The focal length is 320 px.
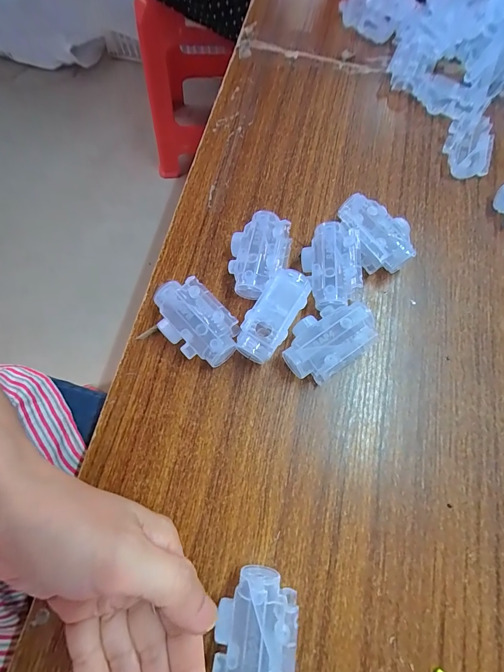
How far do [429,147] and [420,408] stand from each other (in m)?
0.252

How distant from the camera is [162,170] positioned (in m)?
1.096

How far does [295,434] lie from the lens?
232 millimetres

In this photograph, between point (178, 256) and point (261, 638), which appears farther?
point (178, 256)

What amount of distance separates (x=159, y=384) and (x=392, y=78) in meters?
0.375

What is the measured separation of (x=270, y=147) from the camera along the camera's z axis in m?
0.302

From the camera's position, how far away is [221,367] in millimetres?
243

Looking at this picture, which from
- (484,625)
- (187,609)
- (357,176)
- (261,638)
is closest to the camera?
(187,609)

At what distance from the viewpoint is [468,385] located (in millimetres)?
243

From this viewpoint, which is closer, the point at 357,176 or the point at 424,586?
the point at 424,586

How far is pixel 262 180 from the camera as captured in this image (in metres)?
0.292

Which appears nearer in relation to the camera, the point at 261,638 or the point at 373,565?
the point at 261,638

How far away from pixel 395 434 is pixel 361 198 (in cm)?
18.7

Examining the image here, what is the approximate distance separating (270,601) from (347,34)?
0.519 metres

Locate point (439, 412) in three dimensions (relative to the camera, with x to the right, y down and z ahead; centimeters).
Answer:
(13.9, 5.7, 23.6)

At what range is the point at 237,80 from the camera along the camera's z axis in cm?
32.4

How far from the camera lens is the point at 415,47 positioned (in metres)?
0.321

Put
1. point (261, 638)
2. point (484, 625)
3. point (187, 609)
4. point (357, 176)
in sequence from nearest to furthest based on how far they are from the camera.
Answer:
point (187, 609) → point (261, 638) → point (484, 625) → point (357, 176)

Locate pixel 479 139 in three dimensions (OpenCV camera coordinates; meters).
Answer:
(0.217, -0.187, 0.304)

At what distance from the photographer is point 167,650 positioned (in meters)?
0.161

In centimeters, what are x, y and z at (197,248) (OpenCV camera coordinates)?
(-4.6, -7.4, 27.2)

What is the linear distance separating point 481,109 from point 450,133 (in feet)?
0.150

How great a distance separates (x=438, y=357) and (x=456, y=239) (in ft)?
0.366
